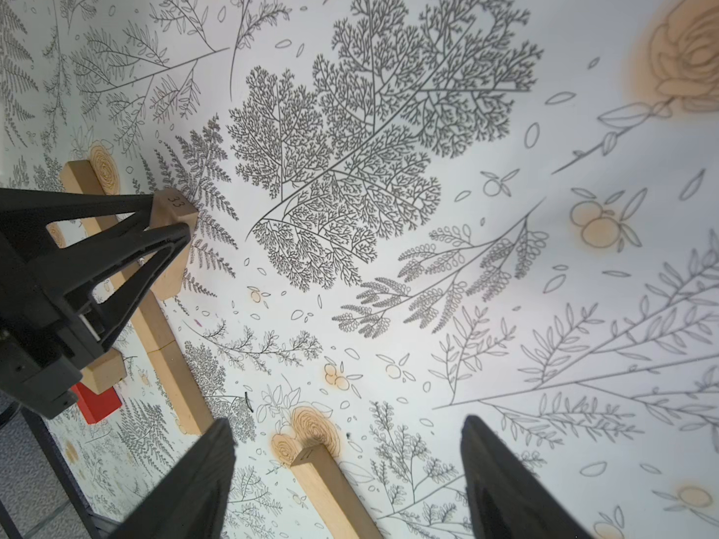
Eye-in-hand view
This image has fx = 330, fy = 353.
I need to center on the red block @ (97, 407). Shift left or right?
Left

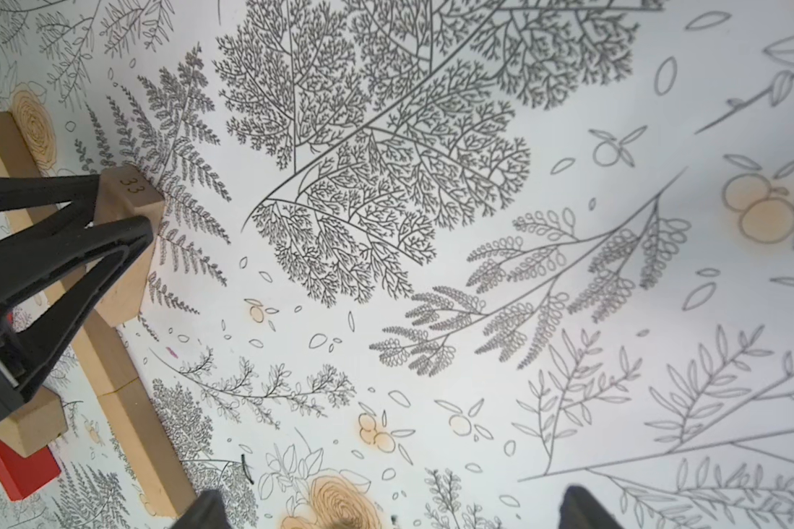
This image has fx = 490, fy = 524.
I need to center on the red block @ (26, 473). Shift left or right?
Left

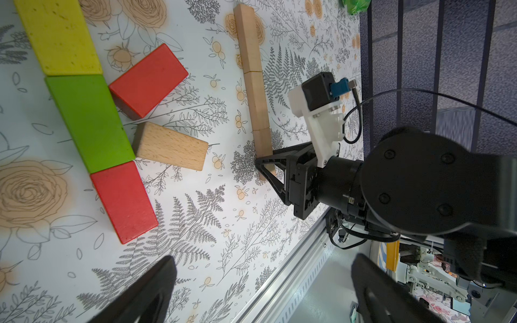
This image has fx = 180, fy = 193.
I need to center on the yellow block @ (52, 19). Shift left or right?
Left

